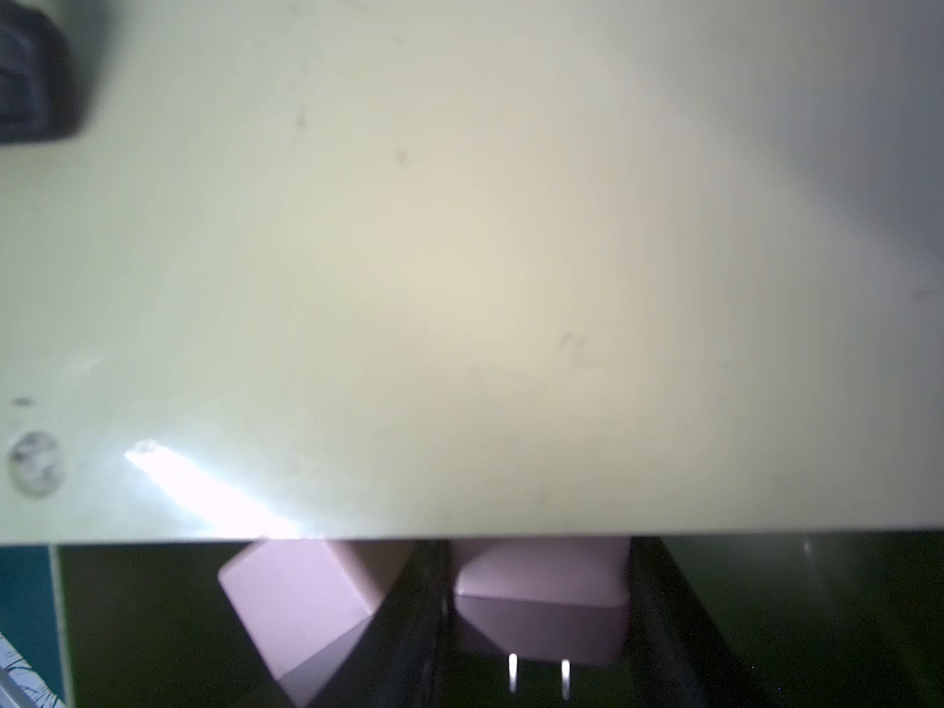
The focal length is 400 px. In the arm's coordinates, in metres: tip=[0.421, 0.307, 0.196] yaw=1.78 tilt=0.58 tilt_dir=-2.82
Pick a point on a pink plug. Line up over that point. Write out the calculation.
Pink plug: at (540, 606)
Spot straight below the gripper: (542, 573)
Error right in the image ≈ 0.000 m
Error up in the image ≈ -0.003 m
Image right, in the arm's axes = (cos(yaw), sin(yaw)) = (cos(1.78), sin(1.78)) = (-0.208, 0.978)
Image up, in the arm's axes = (-sin(yaw), cos(yaw)) = (-0.978, -0.208)
Move = error right × image right + error up × image up = 0.000 × (-0.208, 0.978) + (-0.003) × (-0.978, -0.208) = (0.003, 0.001) m
New position = tip + move = (0.421, 0.307) + (0.003, 0.001) = (0.424, 0.308) m
Distance to move = √(0.003² + 0.001²) = 0.003 m
Lined up before moving (within 0.02 m)? 0.003 < 0.02, so yes
